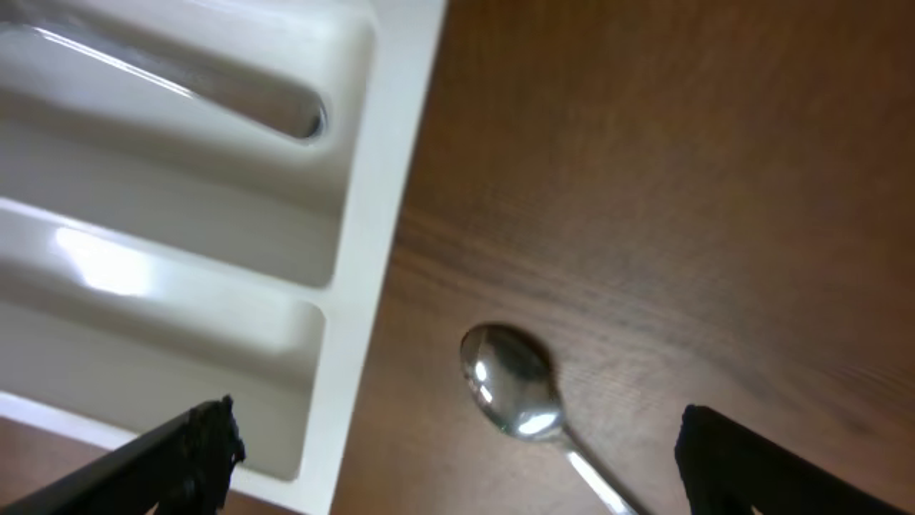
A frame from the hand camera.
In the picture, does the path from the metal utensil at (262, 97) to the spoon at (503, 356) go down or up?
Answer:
down
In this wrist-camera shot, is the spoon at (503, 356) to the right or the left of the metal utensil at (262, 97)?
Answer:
right
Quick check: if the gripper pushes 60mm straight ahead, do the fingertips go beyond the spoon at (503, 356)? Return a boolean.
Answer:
false
